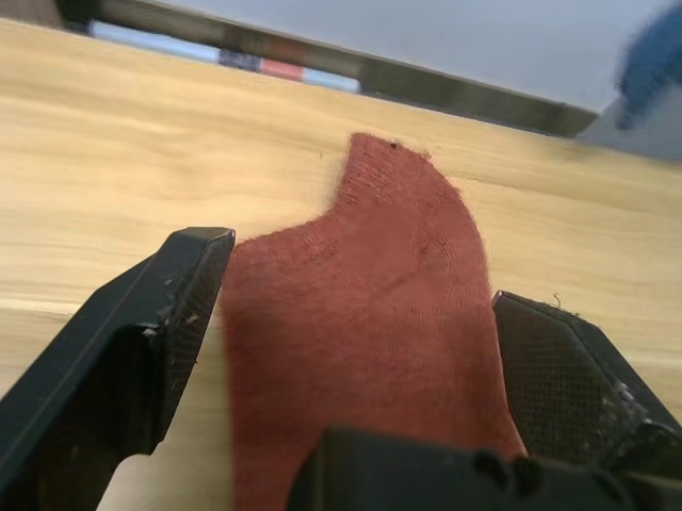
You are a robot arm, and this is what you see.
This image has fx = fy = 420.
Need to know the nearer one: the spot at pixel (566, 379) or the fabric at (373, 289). the spot at pixel (566, 379)
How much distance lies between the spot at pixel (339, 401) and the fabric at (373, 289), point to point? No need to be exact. about 3 centimetres
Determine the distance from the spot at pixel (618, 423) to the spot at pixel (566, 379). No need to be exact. about 1 centimetre
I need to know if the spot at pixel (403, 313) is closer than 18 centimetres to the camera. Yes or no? yes
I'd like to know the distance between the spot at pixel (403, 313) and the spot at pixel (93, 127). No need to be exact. about 12 centimetres
